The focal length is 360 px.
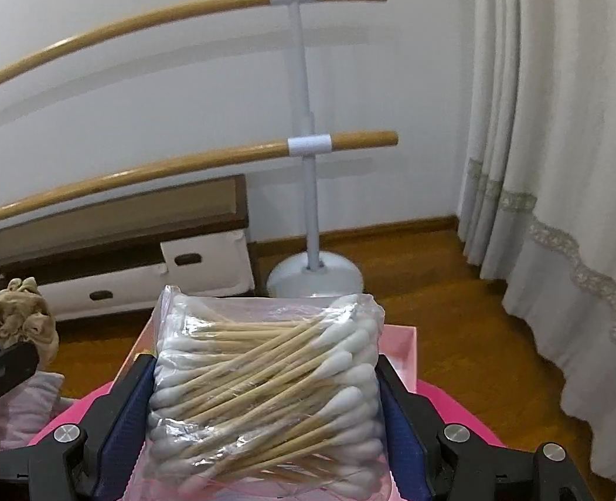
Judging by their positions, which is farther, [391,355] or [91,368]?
[91,368]

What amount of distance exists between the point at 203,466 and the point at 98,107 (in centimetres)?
141.2

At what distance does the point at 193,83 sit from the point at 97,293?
86.5cm

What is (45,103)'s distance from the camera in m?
1.038

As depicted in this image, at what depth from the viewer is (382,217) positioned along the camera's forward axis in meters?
1.702

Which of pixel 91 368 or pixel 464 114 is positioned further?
pixel 464 114

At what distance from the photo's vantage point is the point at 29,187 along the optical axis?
3.954ft

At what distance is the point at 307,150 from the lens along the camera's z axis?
1.049 metres

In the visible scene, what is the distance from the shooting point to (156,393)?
91 mm

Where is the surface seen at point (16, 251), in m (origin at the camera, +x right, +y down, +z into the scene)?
(-1.158, -0.011, 1.109)

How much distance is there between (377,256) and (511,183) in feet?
2.335

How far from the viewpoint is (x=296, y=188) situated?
1514 mm

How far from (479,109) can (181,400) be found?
1.487m

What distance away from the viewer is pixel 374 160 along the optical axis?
150.9 centimetres

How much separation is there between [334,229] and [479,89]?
91.6 centimetres

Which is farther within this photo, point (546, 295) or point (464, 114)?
point (464, 114)

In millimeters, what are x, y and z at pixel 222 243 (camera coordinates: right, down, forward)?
(-286, -26, 1193)

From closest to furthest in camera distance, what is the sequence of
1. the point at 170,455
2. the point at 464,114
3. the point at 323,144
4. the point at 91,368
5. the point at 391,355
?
the point at 170,455 → the point at 391,355 → the point at 323,144 → the point at 91,368 → the point at 464,114

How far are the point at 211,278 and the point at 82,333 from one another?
67.6 cm

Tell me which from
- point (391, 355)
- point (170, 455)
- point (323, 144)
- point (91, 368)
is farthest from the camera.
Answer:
point (91, 368)

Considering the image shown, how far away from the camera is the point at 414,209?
5.613 feet

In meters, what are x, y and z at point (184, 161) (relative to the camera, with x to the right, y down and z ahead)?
(-0.368, -0.275, 1.030)

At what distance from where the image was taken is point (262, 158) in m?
1.054
